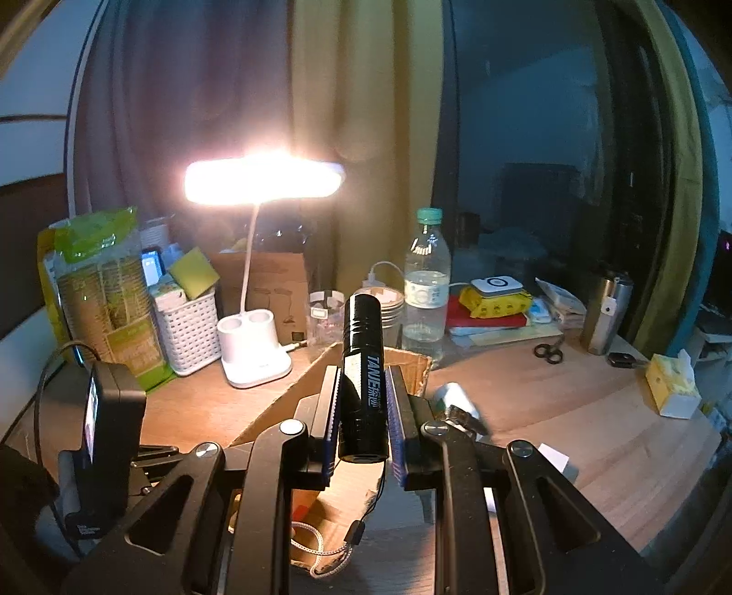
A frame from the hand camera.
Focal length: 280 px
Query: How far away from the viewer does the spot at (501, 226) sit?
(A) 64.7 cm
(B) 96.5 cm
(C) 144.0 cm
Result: A
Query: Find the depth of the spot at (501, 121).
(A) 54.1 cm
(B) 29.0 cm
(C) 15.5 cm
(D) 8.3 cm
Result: A
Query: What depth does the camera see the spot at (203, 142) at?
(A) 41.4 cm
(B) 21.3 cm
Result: A
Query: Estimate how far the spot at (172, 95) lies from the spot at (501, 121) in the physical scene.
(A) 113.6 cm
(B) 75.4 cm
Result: B
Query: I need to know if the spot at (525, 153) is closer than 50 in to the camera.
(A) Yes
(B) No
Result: A
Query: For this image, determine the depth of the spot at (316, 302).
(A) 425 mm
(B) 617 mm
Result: A
